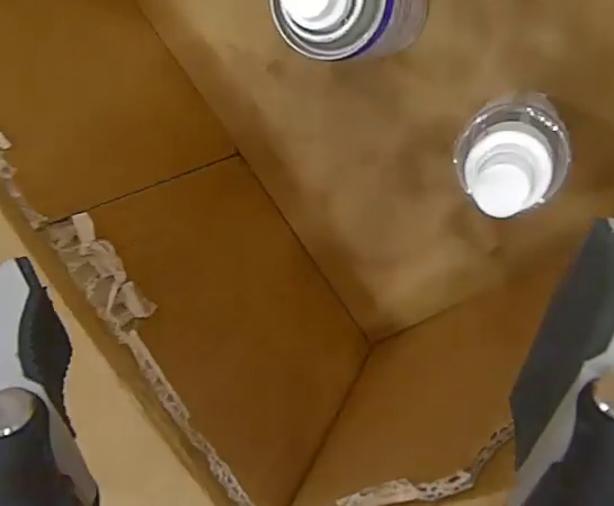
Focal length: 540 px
Query: Point (36, 64) or point (291, 268): which one is farther away from the camera?
Result: point (291, 268)
Query: Is point (406, 333) nearer to the point the photo was taken from than point (303, 441)? Write 1 for yes and 0 for no.
Result: 0
Query: How far is point (396, 205) located from point (406, 333) (mm)? No need to be exact. Spell it out.
Result: seventy-seven millimetres
Query: Camera-to-point (396, 205) range (mm)? No need to be exact. Spell it out.
Result: three hundred eight millimetres
Query: Looking at this photo, what's the depth of point (157, 112) (mm)? No need to be exact. Spell it out.
Result: two hundred eighty-eight millimetres
Query: How far away does point (314, 407) sit from the point where this was shot (mm)? No need to be exact. Spell it out.
Result: two hundred seventy-eight millimetres
